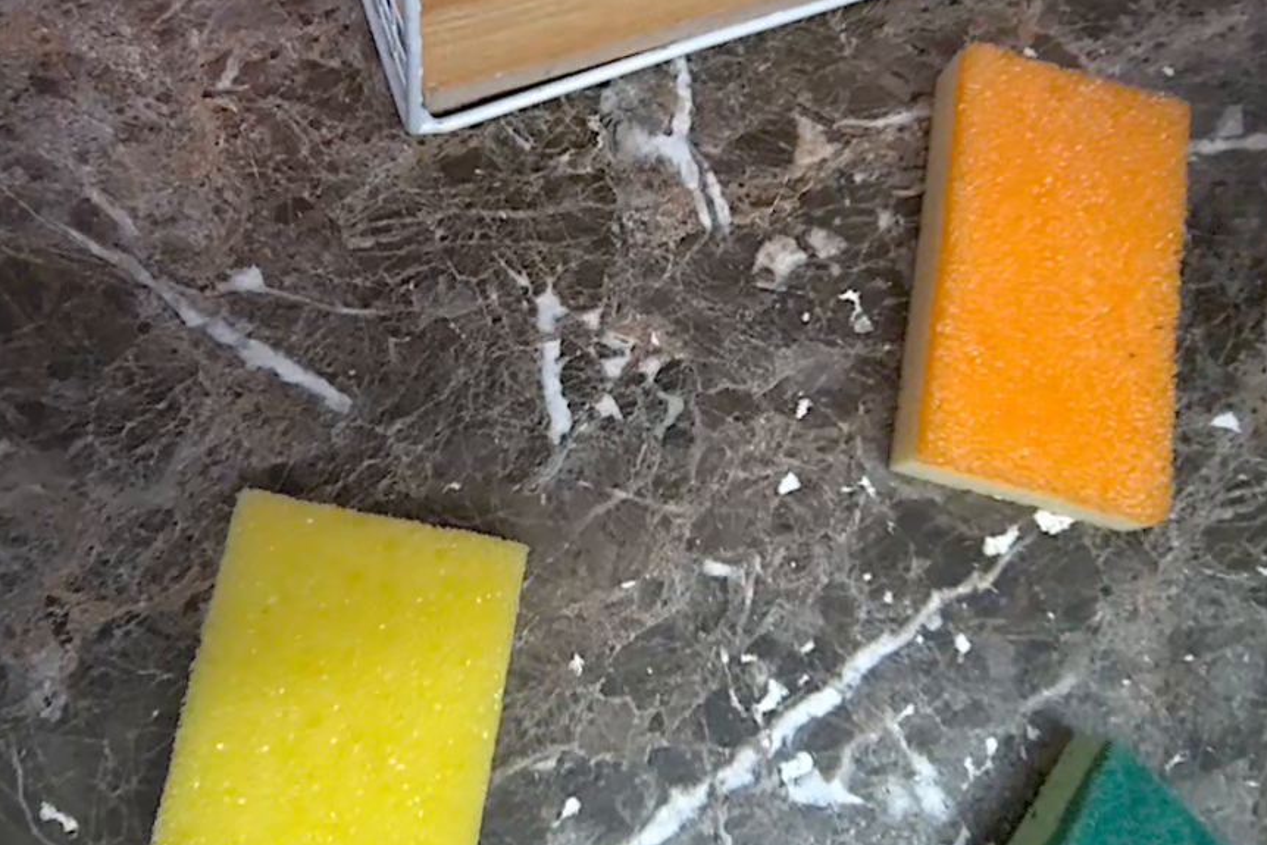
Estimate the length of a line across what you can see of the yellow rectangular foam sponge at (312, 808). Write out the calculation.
Physical size ≈ 6.7 cm
Opposite edges: (166, 783), (476, 837)
Size in the image = √((476 − 166)² + (837 − 783)²) = 315 px
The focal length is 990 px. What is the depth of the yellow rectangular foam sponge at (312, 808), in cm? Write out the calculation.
Distance = focal length × physical size / size in the image = 990 × 6.7 / 315 = 21.1 cm
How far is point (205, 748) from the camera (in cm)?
21.5
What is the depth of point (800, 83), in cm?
29.6
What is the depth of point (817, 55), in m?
0.299
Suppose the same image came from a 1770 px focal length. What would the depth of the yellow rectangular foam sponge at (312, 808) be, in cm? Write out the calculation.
Distance = focal length × physical size / size in the image = 1770 × 6.7 / 315 = 37.6 cm
